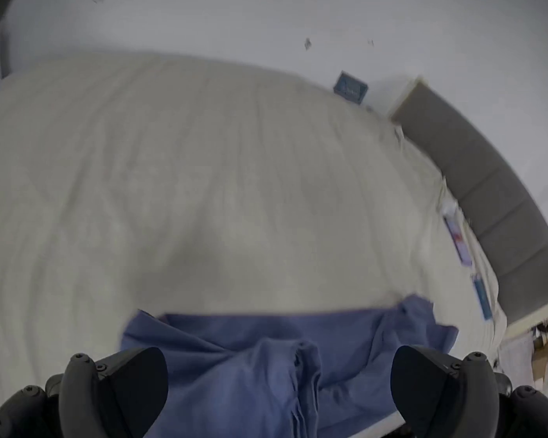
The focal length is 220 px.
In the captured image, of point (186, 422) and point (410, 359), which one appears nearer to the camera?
point (410, 359)

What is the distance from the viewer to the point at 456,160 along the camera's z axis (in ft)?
2.221

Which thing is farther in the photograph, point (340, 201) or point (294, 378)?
point (340, 201)

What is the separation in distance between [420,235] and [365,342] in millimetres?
356

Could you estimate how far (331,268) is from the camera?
0.314 meters

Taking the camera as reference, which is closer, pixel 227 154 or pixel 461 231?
pixel 227 154

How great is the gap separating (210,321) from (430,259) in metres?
0.490

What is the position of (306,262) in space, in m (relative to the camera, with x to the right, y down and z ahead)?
(0.046, 0.061, 0.304)

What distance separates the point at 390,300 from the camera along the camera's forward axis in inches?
12.57

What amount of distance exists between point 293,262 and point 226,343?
140 millimetres

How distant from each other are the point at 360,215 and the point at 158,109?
466mm

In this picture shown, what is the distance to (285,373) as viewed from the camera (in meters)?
0.175

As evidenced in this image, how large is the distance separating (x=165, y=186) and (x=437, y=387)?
0.336 metres

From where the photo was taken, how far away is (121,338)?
0.543 feet

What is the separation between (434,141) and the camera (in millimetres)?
785

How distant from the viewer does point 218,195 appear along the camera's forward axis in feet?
1.029

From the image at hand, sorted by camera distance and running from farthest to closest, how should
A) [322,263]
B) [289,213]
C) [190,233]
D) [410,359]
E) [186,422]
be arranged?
[289,213]
[322,263]
[190,233]
[186,422]
[410,359]

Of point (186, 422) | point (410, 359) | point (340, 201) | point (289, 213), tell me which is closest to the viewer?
point (410, 359)

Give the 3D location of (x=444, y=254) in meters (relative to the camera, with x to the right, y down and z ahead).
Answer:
(0.458, 0.083, 0.474)

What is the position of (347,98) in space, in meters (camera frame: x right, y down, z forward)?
(0.390, -0.661, 1.052)

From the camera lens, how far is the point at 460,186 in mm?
656

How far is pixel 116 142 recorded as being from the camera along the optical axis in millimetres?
300

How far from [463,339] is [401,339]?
30.1cm
